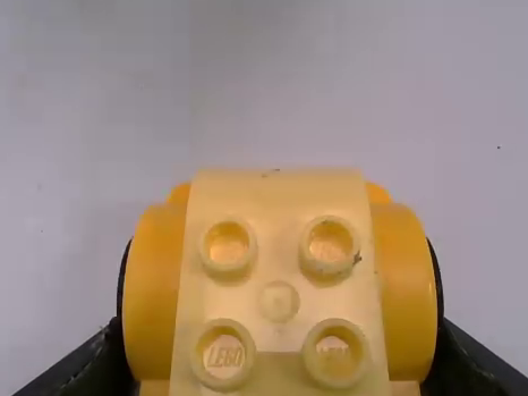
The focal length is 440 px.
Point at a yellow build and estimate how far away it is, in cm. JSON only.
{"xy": [280, 311], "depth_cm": 6.8}
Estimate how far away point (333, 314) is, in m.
0.07
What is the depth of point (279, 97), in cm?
13.7
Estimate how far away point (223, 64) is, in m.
0.14
